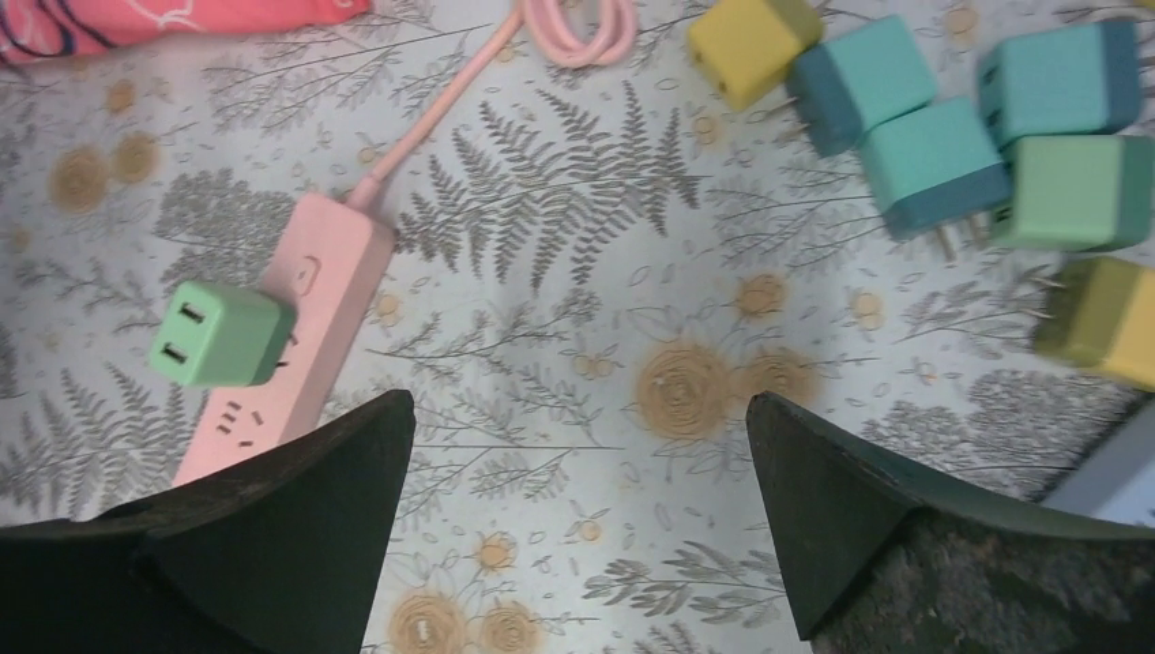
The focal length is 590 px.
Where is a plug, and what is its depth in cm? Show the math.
Position in the image: (226, 326)
Opposite edges: (202, 386), (240, 289)
Size in the image = √((240 − 202)² + (386 − 289)²) = 104 px
Actual size ≈ 4.3 cm
Depth = focal length × actual size / size in the image = 590 × 4.3 / 104 = 24.4 cm
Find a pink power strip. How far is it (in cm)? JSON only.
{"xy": [334, 248], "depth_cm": 27.5}
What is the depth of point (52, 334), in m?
0.34
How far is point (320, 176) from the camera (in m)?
0.31
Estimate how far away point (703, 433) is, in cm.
26.7
